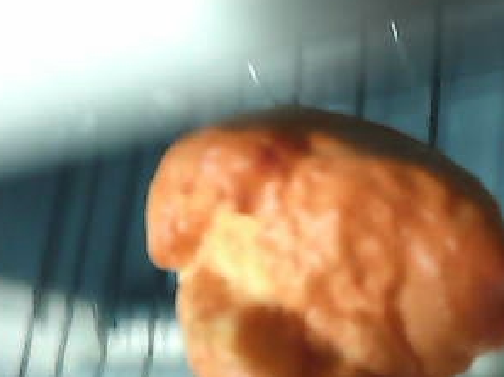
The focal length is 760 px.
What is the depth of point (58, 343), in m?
0.280
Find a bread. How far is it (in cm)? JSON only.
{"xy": [348, 272], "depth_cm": 8.6}
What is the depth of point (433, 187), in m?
0.094
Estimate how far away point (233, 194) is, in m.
0.091
